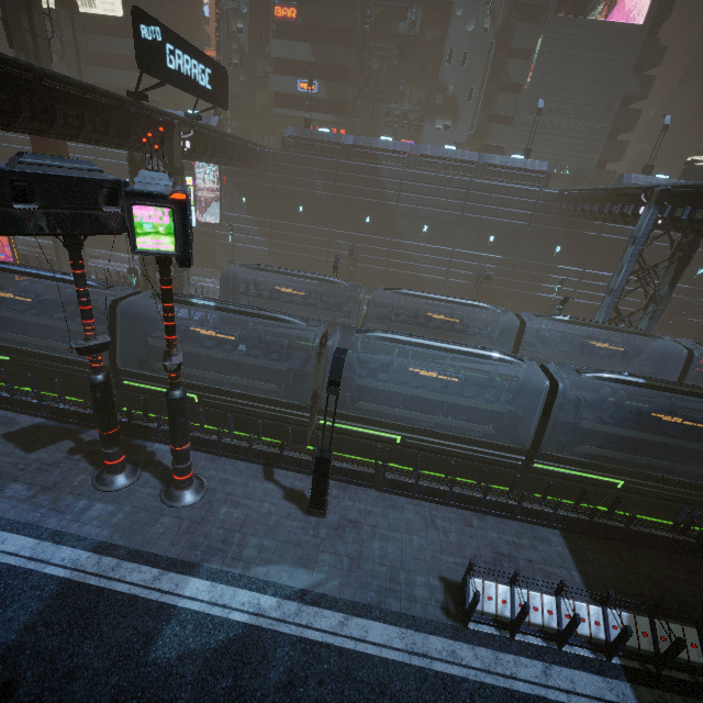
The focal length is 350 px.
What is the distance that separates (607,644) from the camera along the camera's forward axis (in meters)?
8.94

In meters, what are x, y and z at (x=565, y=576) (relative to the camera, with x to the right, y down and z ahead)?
(6.60, 6.94, 10.86)

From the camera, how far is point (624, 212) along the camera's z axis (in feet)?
70.5

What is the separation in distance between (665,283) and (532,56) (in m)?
32.3

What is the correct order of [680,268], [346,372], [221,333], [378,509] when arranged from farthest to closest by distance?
[680,268] > [346,372] > [221,333] > [378,509]

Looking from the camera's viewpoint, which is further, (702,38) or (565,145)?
(702,38)

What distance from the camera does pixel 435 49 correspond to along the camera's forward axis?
134 feet

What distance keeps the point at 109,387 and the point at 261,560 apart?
6.80 meters

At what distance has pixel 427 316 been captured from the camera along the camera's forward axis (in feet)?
61.0

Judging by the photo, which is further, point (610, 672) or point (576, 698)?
point (610, 672)

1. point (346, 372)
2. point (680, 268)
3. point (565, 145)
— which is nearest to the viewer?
point (346, 372)

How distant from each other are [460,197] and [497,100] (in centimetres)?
1787

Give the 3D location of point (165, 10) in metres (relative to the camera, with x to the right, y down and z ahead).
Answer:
(-23.12, -42.36, 43.66)

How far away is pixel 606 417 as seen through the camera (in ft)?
42.3

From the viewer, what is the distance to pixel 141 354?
1524 cm

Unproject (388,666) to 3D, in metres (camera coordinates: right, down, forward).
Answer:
(0.86, 7.33, 8.19)

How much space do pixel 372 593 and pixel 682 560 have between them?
10.9m

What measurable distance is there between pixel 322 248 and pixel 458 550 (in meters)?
29.8

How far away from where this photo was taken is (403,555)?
10.8 m

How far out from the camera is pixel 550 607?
9.34 meters

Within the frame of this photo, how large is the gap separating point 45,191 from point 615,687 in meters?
17.4

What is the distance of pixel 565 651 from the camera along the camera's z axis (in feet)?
29.4

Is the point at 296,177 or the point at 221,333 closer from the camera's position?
the point at 221,333
